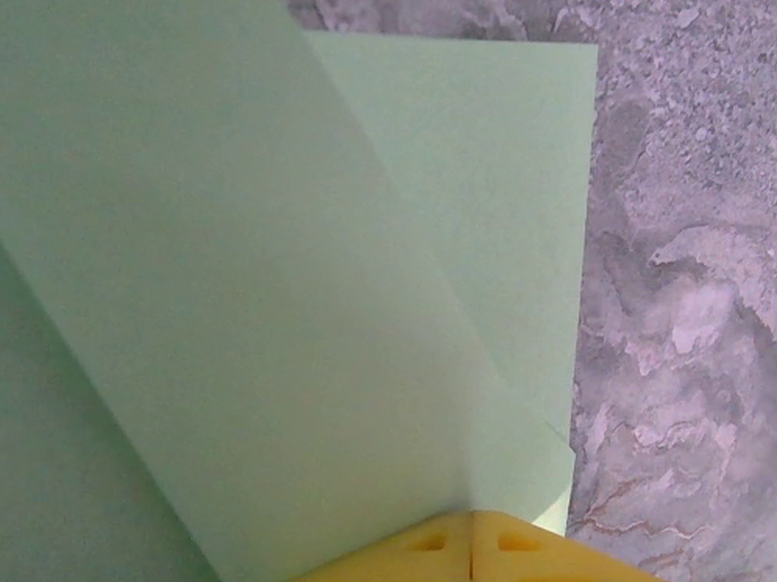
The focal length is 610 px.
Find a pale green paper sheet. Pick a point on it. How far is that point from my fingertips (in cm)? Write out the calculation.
Where the fingertips would meet: at (465, 546), depth: about 9.3 cm
Pale green paper sheet: at (170, 167), depth: about 5.3 cm
Forward = object depth - fingertip depth = 5.3 - 9.3 = -4.0 cm
Right of the fingertips: about -2.6 cm
Down from the fingertips: about -4.8 cm
Distance = sqrt(forward^2 + right^2 + down^2) = sqrt((-4.0)^2 + (-2.6)^2 + (-4.8)^2) = 6.8 cm
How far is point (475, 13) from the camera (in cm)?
7.1
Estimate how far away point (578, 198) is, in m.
0.092
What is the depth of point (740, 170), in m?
0.123
